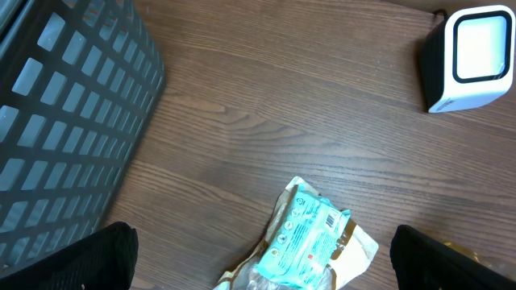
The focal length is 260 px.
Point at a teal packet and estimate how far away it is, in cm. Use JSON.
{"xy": [294, 260], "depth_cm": 33.0}
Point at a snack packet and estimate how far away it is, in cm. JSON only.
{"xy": [316, 250], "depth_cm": 33.2}
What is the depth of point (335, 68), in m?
0.42
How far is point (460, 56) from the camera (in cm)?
33.5
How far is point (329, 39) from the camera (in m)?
0.43
